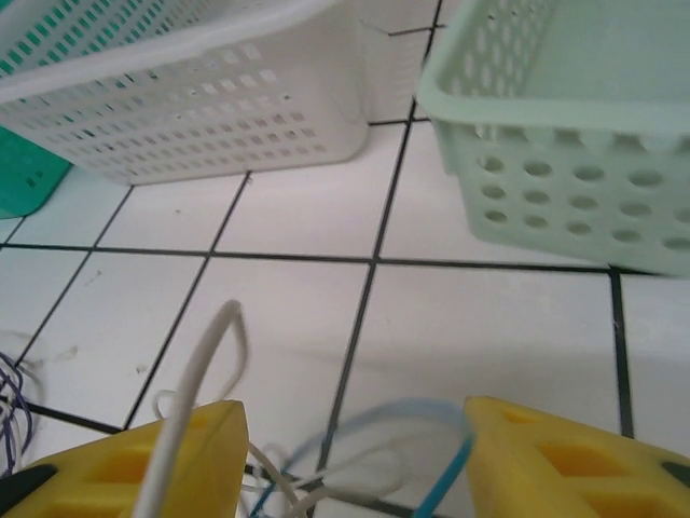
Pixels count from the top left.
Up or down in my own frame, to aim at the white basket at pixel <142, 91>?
up

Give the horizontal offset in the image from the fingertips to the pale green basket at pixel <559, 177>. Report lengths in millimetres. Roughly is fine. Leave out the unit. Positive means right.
+66

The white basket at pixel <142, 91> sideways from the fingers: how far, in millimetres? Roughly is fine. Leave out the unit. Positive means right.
-95

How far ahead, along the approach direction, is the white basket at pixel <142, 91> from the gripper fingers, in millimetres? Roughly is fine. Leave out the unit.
140

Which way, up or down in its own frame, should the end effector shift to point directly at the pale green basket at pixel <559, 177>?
up

